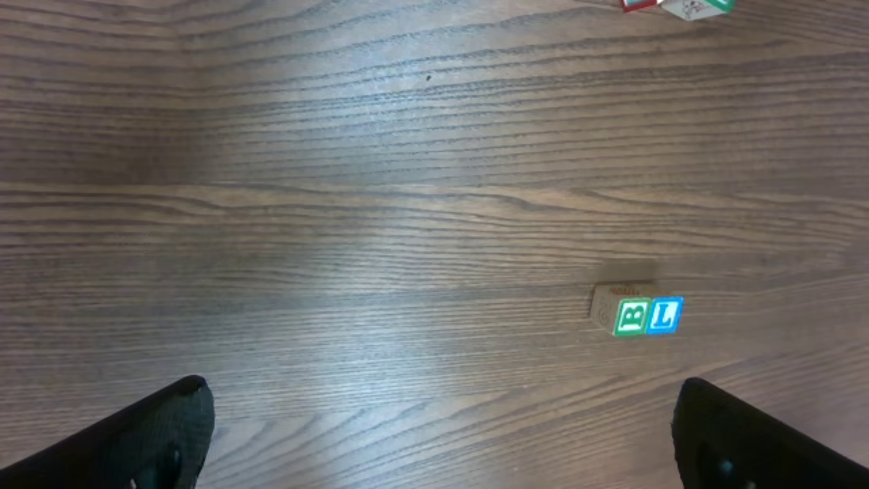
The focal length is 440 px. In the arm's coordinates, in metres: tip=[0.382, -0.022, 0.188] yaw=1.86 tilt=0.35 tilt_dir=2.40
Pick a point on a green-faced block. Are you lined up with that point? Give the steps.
Green-faced block: at (634, 306)
Spot straight below the gripper: (341, 216)
Offset right in the image ~ 0.207 m
Offset up in the image ~ -0.072 m
Image right, in the arm's axes = (cos(yaw), sin(yaw)) = (cos(1.86), sin(1.86)) = (-0.285, 0.958)
Image up, in the arm's axes = (-sin(yaw), cos(yaw)) = (-0.958, -0.285)
Move = offset right * image right + offset up * image up = 0.207 * (-0.285, 0.958) + (-0.072) * (-0.958, -0.285) = (0.010, 0.219) m
Goal = tip + move = (0.382, -0.022) + (0.010, 0.219) = (0.392, 0.197) m
Distance to move = sqrt(0.010**2 + 0.219**2) = 0.219 m
Lined up (within 0.02 m)? 0.219 >= 0.02, so no
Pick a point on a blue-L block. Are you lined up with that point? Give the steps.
Blue-L block: at (668, 306)
Spot straight below the gripper: (341, 216)
Offset right in the image ~ 0.237 m
Offset up in the image ~ -0.075 m
Image right, in the arm's axes = (cos(yaw), sin(yaw)) = (cos(1.86), sin(1.86)) = (-0.285, 0.958)
Image up, in the arm's axes = (-sin(yaw), cos(yaw)) = (-0.958, -0.285)
Move = offset right * image right + offset up * image up = 0.237 * (-0.285, 0.958) + (-0.075) * (-0.958, -0.285) = (0.004, 0.248) m
Goal = tip + move = (0.382, -0.022) + (0.004, 0.248) = (0.386, 0.226) m
Distance to move = sqrt(0.004**2 + 0.248**2) = 0.248 m
Lined up (within 0.02 m)? 0.248 >= 0.02, so no
